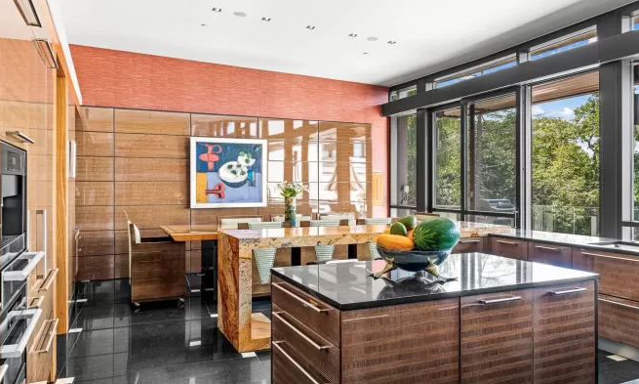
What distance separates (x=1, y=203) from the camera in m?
1.62

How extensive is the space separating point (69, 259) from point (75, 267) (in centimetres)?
179

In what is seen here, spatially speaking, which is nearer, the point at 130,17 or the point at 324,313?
the point at 324,313

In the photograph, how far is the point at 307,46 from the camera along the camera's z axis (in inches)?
263

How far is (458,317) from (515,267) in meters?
0.70

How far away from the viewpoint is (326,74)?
8383mm

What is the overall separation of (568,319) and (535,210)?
4.49 meters

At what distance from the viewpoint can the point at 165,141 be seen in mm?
7087

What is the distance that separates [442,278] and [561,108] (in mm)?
4685

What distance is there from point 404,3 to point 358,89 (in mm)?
3926

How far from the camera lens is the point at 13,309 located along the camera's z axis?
1731mm

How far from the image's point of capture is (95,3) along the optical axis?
515cm

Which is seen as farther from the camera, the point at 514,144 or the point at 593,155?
the point at 514,144

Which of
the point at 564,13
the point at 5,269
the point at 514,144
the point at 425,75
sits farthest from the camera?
the point at 425,75

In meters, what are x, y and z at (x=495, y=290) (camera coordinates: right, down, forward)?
(0.72, 0.41, 1.88)

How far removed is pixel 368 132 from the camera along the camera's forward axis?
342 inches

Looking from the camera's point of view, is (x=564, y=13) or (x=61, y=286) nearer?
(x=61, y=286)

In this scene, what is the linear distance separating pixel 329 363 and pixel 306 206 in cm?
646

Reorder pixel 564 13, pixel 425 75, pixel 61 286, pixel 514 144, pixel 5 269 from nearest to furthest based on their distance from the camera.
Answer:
1. pixel 5 269
2. pixel 61 286
3. pixel 564 13
4. pixel 514 144
5. pixel 425 75

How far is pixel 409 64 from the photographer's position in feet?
24.8

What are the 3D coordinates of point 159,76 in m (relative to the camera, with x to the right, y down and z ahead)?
(-2.54, -1.83, 7.30)

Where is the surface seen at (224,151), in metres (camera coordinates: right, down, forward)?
(-1.53, -0.65, 7.45)

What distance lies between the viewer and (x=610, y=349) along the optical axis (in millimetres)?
3642
